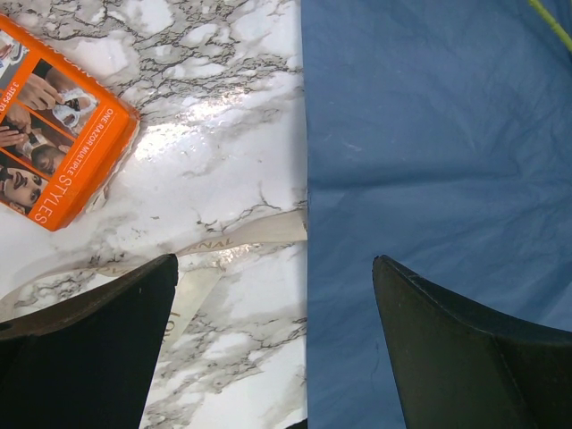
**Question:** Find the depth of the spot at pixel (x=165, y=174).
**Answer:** 0.26 m

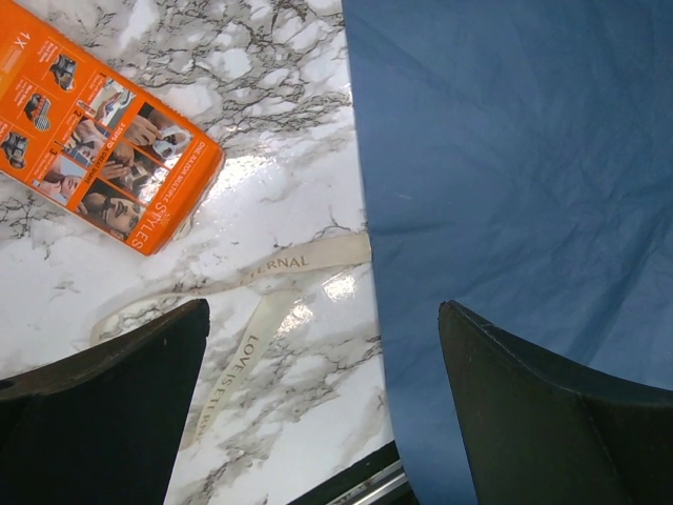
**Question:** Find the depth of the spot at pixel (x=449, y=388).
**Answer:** 0.39 m

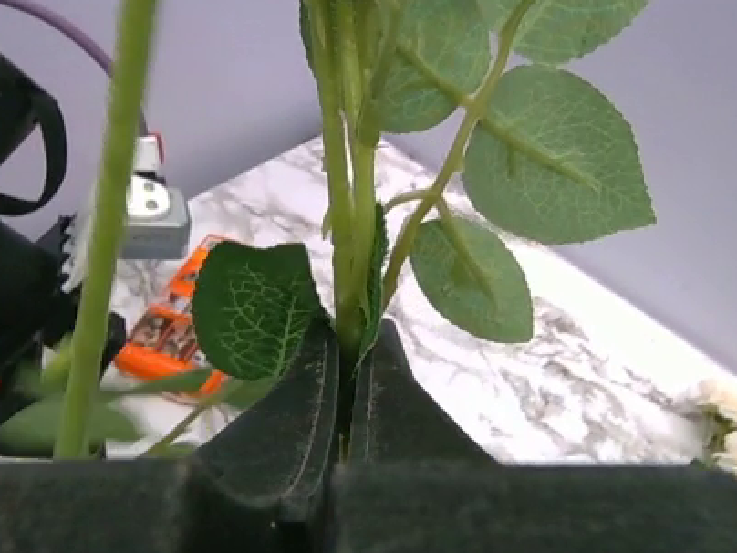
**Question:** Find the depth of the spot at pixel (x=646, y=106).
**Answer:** 0.62 m

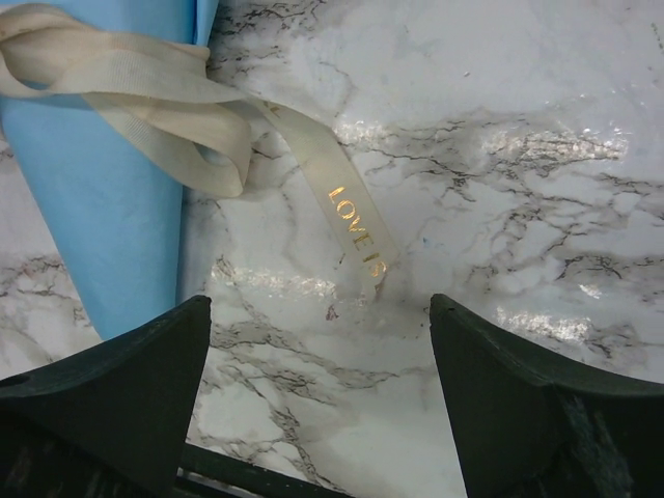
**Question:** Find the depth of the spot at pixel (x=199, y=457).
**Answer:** 0.26 m

